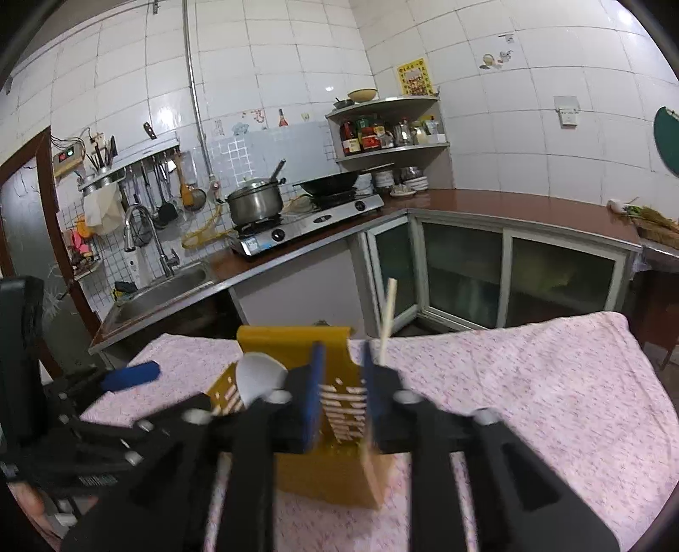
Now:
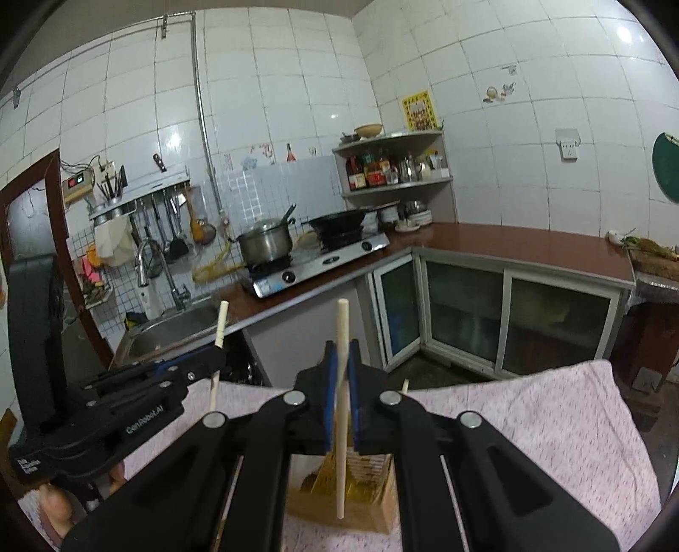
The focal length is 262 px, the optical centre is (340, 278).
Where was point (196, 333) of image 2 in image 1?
[182, 294]
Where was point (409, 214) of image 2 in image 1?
[404, 180]
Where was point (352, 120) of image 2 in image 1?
[345, 87]
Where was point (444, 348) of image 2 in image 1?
[442, 315]
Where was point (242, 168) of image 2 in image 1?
[233, 133]
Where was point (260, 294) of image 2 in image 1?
[248, 252]
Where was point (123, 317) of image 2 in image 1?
[112, 288]
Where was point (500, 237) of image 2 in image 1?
[499, 200]
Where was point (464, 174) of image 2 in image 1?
[461, 140]
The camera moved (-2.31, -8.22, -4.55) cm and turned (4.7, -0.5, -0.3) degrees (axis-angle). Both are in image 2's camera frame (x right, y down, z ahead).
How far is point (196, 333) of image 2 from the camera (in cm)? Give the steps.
Match in image 1: (182, 294)
Lens distortion: too large to triangulate
Estimated depth ≈ 84.3 cm
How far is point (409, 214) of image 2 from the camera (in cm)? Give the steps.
Match in image 1: (404, 180)
Lens distortion: too large to triangulate
Estimated depth ≈ 177.4 cm
